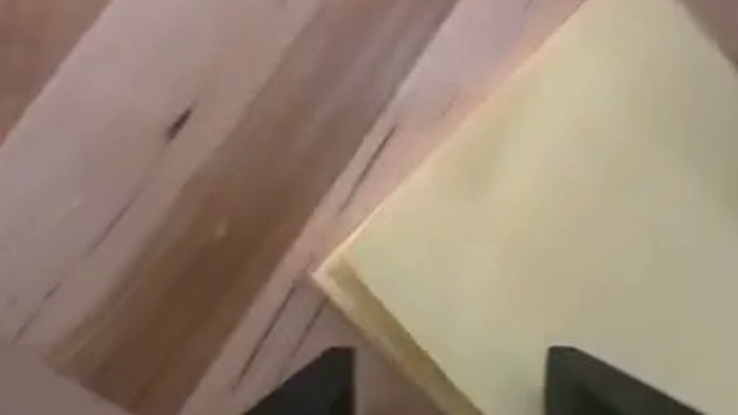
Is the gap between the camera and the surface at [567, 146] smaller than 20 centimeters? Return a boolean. true
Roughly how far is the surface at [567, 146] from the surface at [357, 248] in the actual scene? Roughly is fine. 4 centimeters
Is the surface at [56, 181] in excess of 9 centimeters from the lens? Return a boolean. true
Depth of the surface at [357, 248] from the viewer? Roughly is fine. 12 centimeters
